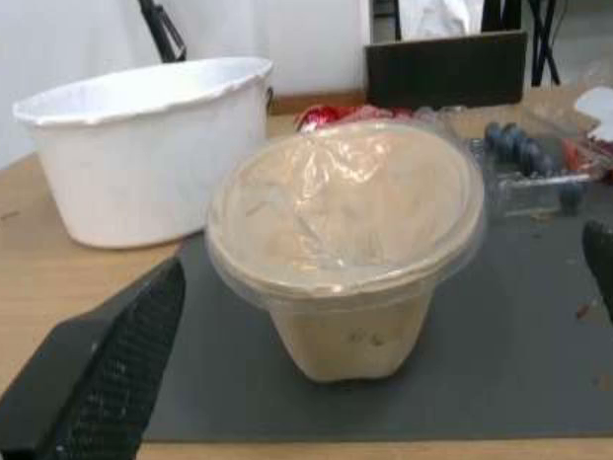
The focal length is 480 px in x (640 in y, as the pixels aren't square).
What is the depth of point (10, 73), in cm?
81.6
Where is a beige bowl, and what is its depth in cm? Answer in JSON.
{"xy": [339, 227], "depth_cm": 31.1}
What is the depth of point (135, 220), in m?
0.379
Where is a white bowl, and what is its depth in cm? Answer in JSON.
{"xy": [138, 143], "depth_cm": 35.5}
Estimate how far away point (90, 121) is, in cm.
34.1
